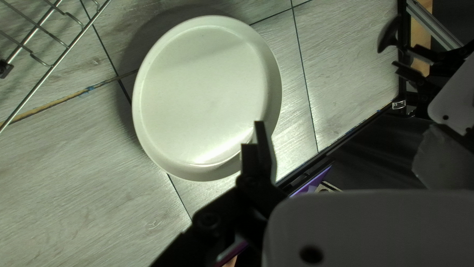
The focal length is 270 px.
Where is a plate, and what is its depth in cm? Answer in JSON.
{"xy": [208, 87], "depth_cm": 41.2}
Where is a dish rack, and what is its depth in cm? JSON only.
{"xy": [22, 44], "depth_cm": 28.1}
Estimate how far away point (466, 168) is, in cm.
11.7
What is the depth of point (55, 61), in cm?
29.8
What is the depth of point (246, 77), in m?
0.444
